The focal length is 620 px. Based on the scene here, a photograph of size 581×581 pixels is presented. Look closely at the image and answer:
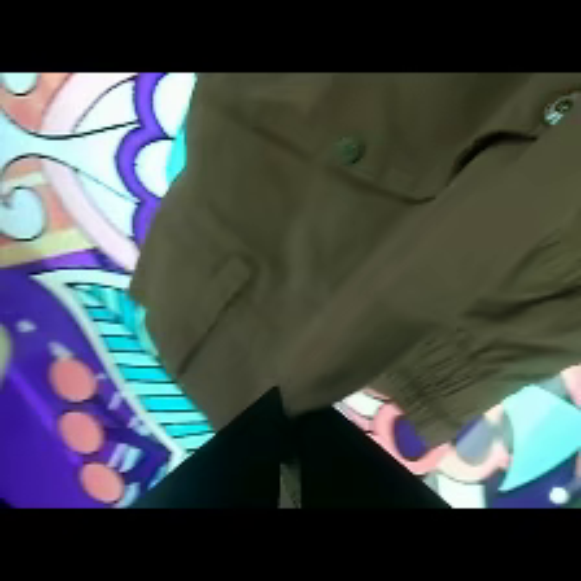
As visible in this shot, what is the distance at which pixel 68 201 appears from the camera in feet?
1.012

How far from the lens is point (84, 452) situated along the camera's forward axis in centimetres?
37.6

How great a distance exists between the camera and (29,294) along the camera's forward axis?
13.42 inches

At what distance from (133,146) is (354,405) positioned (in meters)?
0.159

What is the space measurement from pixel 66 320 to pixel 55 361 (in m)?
0.030

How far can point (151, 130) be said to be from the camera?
0.278 metres

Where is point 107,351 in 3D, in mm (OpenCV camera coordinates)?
(-88, 27, 338)

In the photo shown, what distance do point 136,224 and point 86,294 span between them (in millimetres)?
54

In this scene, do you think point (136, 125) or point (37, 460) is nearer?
point (136, 125)

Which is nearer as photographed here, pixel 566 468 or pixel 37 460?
pixel 566 468

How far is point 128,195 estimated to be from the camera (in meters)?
0.297

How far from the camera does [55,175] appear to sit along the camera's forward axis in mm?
305

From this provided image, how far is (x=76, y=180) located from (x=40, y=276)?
0.204 ft

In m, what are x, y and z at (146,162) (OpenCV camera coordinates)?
(-0.057, -0.064, 0.287)

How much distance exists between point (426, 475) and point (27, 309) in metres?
0.230

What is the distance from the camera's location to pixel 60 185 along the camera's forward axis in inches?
12.06

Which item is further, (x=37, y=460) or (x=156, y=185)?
(x=37, y=460)

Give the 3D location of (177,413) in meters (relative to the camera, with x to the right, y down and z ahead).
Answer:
(-0.051, 0.062, 0.339)

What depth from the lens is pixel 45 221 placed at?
318 millimetres

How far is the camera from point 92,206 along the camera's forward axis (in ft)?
1.004

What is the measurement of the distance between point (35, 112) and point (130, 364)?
0.135 meters
